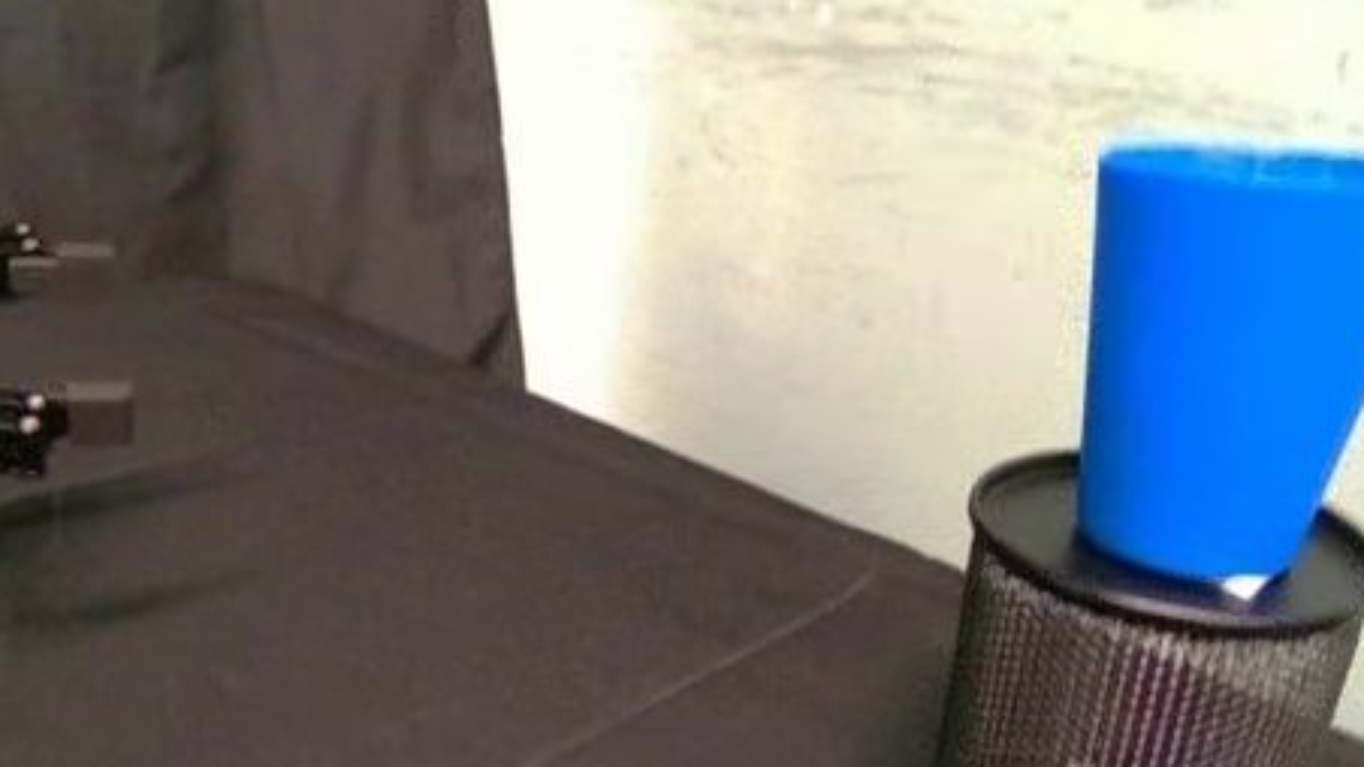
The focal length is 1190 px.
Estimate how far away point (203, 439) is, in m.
0.57
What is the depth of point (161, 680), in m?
0.38
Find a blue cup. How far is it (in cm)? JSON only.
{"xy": [1259, 276], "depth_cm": 21.6}
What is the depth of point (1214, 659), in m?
0.23
